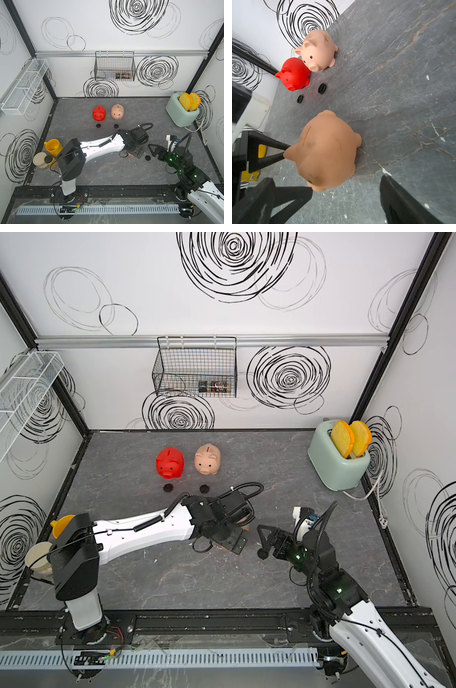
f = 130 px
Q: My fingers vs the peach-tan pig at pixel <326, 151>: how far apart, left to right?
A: Left by 7mm.
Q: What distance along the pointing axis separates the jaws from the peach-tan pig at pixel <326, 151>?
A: 74mm.
